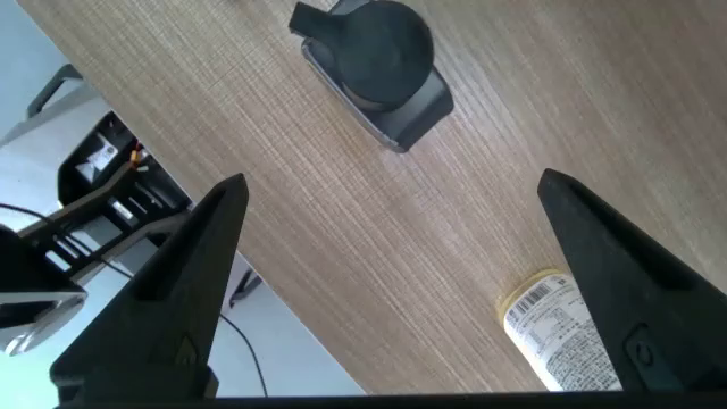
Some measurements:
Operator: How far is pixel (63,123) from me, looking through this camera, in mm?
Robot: 904mm.
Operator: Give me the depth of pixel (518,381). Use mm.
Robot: 282mm.
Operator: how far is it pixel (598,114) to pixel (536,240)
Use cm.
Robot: 9.3cm.
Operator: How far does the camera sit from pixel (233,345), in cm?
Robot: 108.2cm.
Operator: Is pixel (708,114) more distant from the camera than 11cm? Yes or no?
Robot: Yes.
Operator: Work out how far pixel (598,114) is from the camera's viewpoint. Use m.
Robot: 0.247m.
